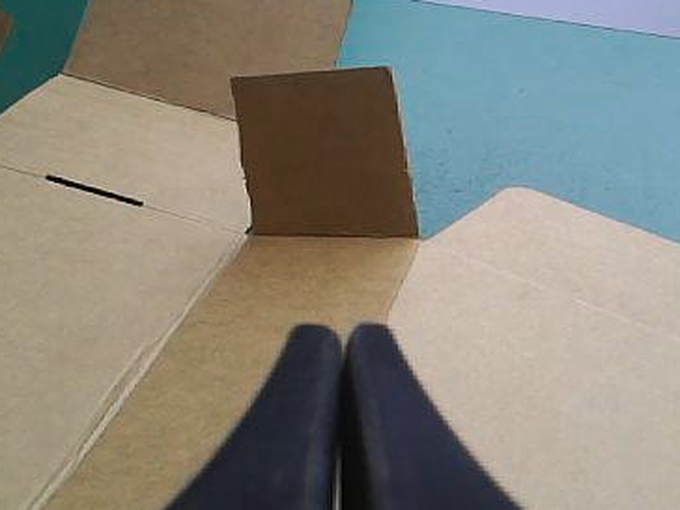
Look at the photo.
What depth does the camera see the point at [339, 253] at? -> approx. 481 millimetres
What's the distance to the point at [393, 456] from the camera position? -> approx. 89 millimetres
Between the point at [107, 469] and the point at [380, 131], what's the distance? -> approx. 197 millimetres
